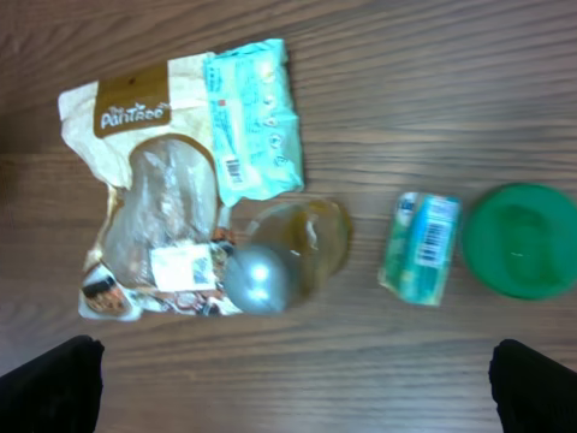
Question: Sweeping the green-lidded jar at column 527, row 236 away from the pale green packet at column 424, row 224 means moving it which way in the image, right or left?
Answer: right

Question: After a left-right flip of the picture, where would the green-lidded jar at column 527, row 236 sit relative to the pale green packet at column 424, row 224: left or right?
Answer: left

